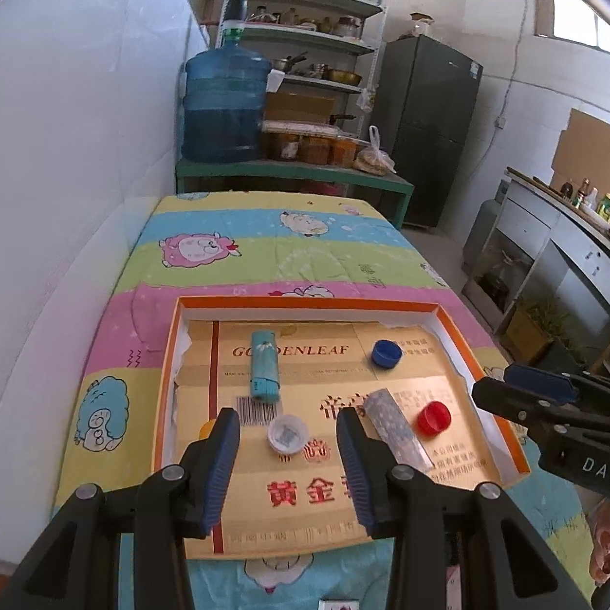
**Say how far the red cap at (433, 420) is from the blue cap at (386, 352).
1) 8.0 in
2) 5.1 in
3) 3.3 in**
3)

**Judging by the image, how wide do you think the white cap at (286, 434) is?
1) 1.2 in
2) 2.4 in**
1)

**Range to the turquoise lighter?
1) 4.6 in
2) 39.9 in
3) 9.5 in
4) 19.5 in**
3)

